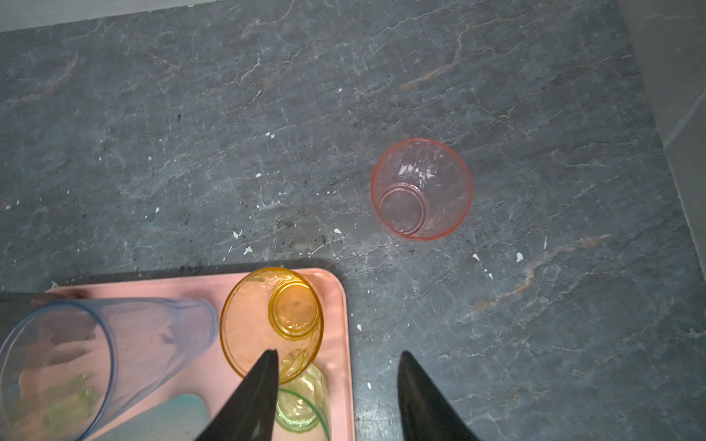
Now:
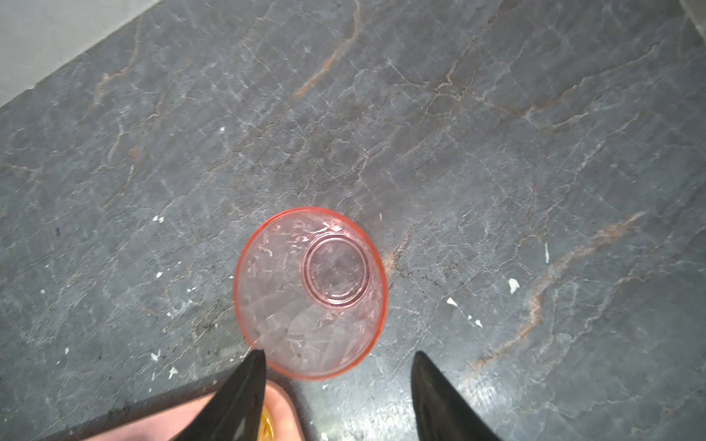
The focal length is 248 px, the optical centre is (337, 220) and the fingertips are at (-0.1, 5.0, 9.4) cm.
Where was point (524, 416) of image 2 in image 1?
[506, 345]
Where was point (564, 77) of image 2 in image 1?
[579, 138]
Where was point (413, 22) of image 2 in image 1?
[494, 70]
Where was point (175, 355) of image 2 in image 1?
[254, 238]
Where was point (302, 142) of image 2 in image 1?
[398, 118]
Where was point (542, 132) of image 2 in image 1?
[559, 166]
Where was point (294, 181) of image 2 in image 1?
[384, 143]
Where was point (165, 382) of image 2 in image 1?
[239, 256]
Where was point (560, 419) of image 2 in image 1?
[529, 352]
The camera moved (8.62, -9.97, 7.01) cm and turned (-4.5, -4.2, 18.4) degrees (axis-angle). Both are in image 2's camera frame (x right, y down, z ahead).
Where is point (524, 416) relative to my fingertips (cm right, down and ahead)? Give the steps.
In image 1: (506, 345)
Lens distortion: small
With the camera's turn undone = (506, 345) rotated by (4.5, 4.2, -18.4) degrees = (558, 265)
Disparity in y = 265 − 416 = -151 px
Pixels from centre = 265 − 220 = 45 px
Depth = (focal length × move down − pixels from centre × move ahead) / disparity = (248 × (-9.97) − 45 × 7.01) / (-151) = (-2472.56 − 315.45) / (-151) = -2788.01 / (-151) = 18.5 cm
Right of the camera ≈ 14.1 cm
Down from the camera ≈ 13.7 cm
Offset = (right, down, depth) − fingertips = (14.1, 13.7, 18.5) − (-0.1, 5.0, 9.4) = (14.2, 8.7, 9.1) cm
Between the fingers? no
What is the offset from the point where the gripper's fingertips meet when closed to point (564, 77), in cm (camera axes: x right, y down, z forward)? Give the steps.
In image 1: (579, 138)
Lens distortion: small
With the camera's turn undone = (579, 138) rotated by (4.5, 4.2, -18.4) degrees = (581, 23)
Disparity in y = 23 − 77 = -54 px
Pixels from centre = 23 − 220 = -197 px
Depth = (focal length × move down − pixels from centre × move ahead) / disparity = (248 × (-9.97) − (-197) × 7.01) / (-54) = (-2472.56 − (-1380.97)) / (-54) = -1091.59 / (-54) = 20.2 cm
Right of the camera ≈ 18.6 cm
Down from the camera ≈ -11.0 cm
Offset = (right, down, depth) − fingertips = (18.6, -11.0, 20.2) − (-0.1, 5.0, 9.4) = (18.7, -16.0, 10.8) cm
Between the fingers? no
